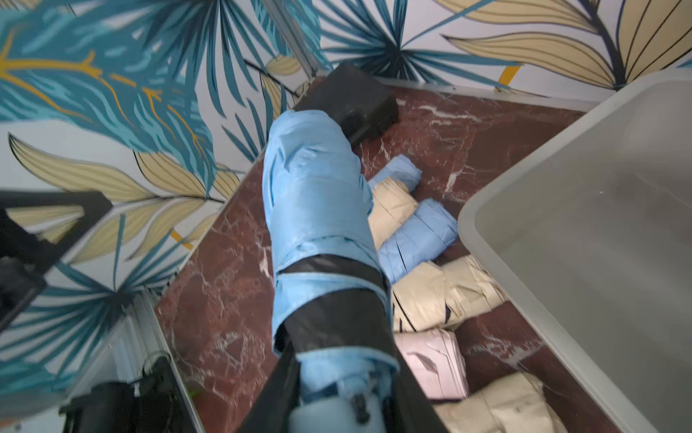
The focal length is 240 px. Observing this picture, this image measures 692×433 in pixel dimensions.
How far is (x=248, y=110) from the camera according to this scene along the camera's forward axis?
66.3 cm

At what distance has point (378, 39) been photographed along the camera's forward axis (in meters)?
0.511

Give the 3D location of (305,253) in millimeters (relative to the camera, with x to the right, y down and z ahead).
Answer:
(-12, 13, 82)

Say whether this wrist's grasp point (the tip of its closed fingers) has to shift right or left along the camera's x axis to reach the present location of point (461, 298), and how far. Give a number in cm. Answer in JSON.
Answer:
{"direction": "right", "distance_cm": 14.0}

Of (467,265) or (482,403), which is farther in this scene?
(467,265)

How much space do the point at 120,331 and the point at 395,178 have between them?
0.748 m

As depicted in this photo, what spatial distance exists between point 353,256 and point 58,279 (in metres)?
0.737

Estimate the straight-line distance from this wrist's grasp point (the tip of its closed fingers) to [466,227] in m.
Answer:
0.171

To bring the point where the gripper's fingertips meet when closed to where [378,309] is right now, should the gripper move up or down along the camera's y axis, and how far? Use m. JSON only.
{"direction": "up", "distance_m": 0.023}

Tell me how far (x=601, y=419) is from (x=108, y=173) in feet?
2.691

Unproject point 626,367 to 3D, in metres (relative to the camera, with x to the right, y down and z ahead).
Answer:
(0.279, 0.140, 0.236)

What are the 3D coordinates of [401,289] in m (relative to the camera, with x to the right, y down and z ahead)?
(0.082, 0.095, 0.324)

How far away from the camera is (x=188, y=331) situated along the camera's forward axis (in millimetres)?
513

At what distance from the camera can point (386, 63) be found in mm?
550

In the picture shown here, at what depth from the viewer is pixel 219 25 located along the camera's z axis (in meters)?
0.545

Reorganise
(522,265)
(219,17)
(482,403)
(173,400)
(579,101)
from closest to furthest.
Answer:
(482,403) < (522,265) < (579,101) < (173,400) < (219,17)

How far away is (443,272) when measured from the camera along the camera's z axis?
31.1cm

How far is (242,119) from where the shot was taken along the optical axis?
66.0 centimetres

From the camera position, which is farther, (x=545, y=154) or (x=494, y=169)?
(x=494, y=169)

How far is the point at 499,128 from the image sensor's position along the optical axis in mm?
396

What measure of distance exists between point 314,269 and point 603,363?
342 mm

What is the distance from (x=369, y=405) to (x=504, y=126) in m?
0.457

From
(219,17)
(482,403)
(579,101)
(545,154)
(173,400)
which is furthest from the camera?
(219,17)

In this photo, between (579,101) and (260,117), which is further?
(260,117)

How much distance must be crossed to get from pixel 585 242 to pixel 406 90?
38.9 cm

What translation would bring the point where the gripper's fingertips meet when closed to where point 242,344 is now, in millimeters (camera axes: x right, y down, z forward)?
(-179, 172, 348)

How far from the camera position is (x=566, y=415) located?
0.801 ft
